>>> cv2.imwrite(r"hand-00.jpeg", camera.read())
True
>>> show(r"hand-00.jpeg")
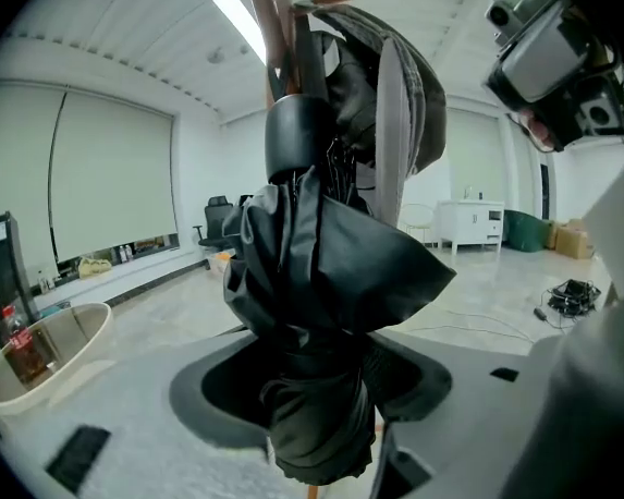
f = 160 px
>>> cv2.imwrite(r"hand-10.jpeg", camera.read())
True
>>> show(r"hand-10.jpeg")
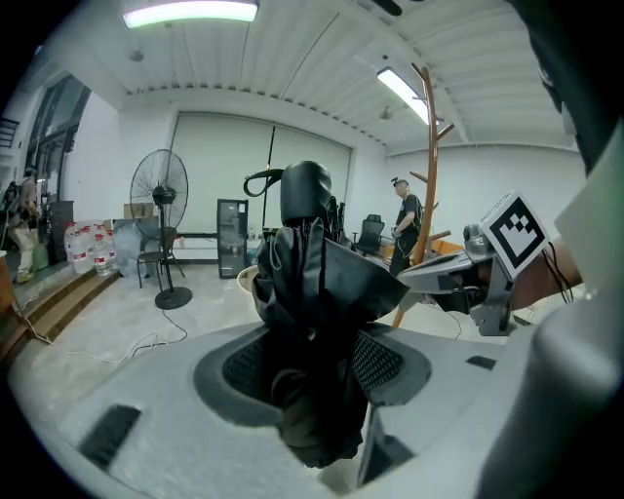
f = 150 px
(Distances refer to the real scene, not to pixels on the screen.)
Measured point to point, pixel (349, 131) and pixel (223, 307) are 3.80 m apart.
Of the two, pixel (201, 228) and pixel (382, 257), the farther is pixel (382, 257).
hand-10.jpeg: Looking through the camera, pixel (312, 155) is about 2.71 m away.
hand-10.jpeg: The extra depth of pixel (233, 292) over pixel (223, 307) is 0.30 m.
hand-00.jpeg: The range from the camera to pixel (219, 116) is 2.54 m.
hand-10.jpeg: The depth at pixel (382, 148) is 3.13 m.
